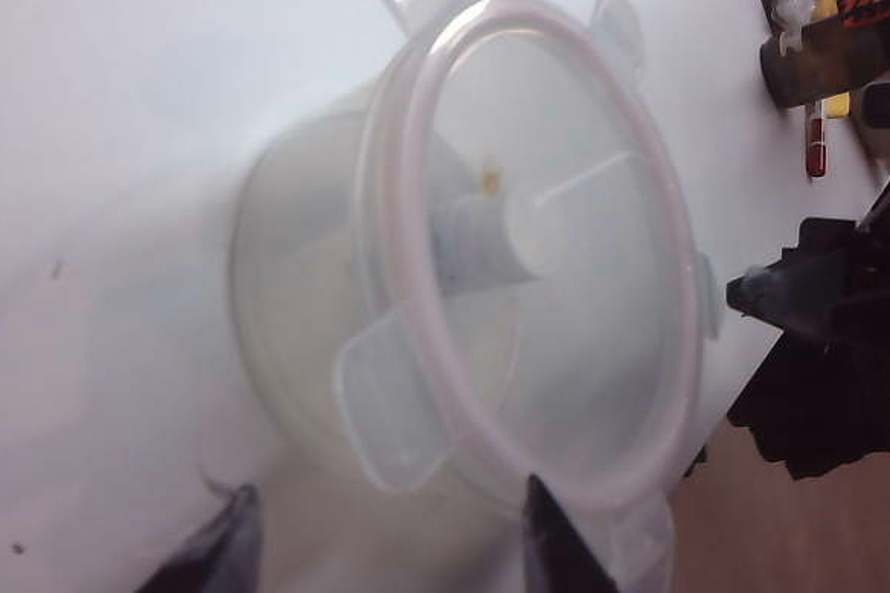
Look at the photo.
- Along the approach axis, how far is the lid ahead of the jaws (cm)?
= 14.0
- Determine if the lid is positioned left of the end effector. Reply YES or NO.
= NO
